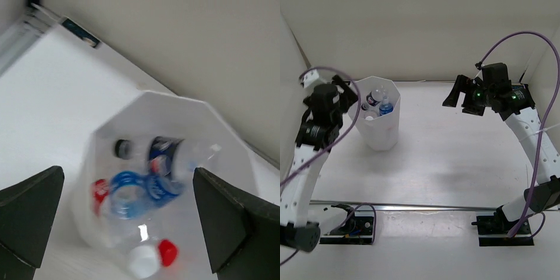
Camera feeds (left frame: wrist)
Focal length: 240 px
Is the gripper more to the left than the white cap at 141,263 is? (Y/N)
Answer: Y
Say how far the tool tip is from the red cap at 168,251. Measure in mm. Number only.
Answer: 211
